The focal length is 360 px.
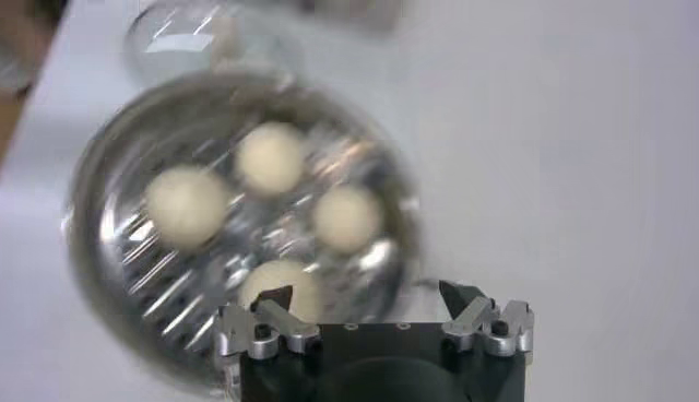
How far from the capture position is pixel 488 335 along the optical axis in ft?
0.500

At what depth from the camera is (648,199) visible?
41.1 cm

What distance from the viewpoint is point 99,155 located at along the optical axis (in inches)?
12.02

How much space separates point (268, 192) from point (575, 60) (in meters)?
0.440

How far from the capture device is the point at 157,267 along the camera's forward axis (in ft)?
1.091

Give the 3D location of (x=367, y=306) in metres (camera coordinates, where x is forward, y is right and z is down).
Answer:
(0.367, 0.015, 0.101)

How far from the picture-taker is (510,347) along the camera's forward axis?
147 mm

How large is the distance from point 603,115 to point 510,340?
42.9cm

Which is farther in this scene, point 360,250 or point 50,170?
point 50,170

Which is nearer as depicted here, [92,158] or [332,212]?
[92,158]

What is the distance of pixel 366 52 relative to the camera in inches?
33.17

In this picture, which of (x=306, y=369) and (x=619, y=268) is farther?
(x=619, y=268)

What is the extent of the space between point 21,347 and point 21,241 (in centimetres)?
12.4

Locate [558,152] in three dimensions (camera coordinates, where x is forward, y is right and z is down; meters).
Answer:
(0.453, 0.261, -0.070)

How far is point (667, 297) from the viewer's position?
38.2 cm

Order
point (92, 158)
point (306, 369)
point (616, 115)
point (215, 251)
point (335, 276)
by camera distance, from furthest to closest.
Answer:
point (616, 115), point (335, 276), point (215, 251), point (92, 158), point (306, 369)

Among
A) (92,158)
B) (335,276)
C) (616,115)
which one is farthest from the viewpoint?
(616,115)

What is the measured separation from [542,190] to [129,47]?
2.254ft

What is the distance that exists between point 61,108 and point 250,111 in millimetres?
340

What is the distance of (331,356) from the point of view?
0.481 feet

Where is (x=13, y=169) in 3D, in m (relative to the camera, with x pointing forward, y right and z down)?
(0.459, -0.437, -0.049)

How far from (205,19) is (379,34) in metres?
0.413

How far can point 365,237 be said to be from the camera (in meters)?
0.398
